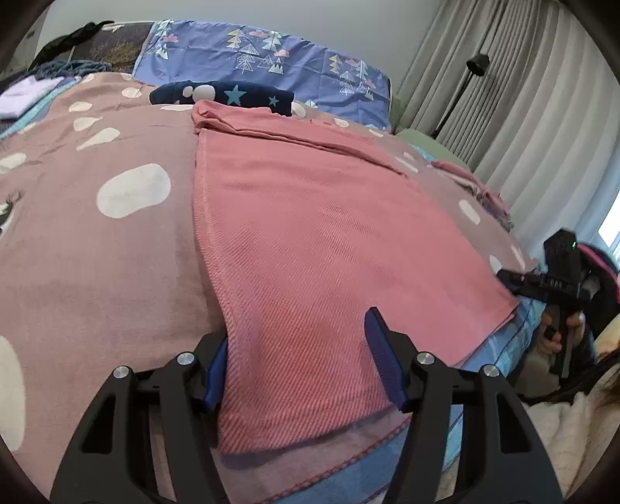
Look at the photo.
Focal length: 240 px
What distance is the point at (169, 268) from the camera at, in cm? about 12.0 cm
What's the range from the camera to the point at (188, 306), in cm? about 10.9 cm
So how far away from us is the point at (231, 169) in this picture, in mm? about 212 mm
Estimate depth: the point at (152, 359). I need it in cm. about 8.4 cm
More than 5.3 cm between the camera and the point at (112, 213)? yes
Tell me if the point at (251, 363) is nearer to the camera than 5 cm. no
